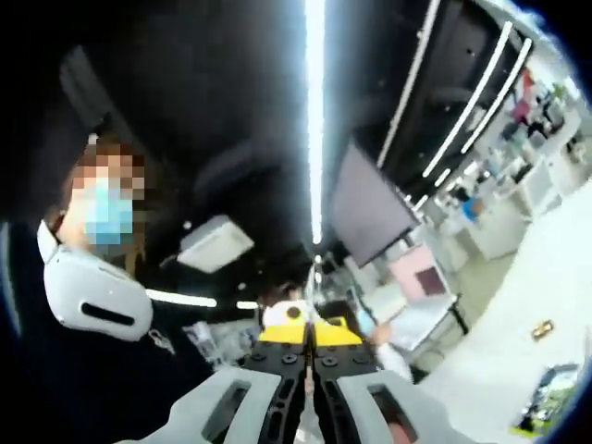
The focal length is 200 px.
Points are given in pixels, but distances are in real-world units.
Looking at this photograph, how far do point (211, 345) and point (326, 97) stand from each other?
19.836ft

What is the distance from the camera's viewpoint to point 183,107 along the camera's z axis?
134.9 centimetres

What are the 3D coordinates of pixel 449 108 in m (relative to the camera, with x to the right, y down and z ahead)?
(2.987, -2.614, 2.738)

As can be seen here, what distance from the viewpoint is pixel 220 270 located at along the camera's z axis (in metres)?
3.91

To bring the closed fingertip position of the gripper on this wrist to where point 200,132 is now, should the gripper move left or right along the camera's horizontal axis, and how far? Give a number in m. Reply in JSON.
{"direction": "left", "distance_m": 1.161}

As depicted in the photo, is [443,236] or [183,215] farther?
[443,236]

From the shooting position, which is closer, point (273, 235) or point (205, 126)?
point (205, 126)

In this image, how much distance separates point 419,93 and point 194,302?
243.78 inches

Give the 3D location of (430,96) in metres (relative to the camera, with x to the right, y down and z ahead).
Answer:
(2.151, -2.378, 2.335)

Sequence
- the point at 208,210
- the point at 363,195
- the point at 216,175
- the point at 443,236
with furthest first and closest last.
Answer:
the point at 443,236, the point at 208,210, the point at 216,175, the point at 363,195

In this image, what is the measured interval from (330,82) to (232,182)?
1798mm

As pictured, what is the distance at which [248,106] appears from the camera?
67.42 inches

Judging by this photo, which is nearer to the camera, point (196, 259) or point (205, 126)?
point (205, 126)

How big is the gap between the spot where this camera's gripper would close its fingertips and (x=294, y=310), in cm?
15.8

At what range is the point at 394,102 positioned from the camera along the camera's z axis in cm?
240.4

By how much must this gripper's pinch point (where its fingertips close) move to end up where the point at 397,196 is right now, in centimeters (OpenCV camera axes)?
(24.8, -15.8, 39.7)

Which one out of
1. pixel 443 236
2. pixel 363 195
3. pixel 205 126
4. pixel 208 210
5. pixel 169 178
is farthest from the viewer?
pixel 443 236

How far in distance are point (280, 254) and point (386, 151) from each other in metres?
3.26

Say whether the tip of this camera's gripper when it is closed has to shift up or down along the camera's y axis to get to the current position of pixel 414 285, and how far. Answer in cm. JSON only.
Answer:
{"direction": "down", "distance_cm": 17.6}

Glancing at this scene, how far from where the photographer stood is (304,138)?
2.38 metres

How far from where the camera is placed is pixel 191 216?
244.2 cm

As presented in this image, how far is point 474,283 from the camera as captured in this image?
78.61 inches

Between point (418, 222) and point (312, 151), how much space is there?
1911 millimetres

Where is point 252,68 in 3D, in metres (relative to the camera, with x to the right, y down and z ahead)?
(-0.538, -1.589, 1.367)

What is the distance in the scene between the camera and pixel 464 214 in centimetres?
231.2

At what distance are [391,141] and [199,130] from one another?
3.14 m

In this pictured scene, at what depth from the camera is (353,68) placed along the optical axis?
1762 mm
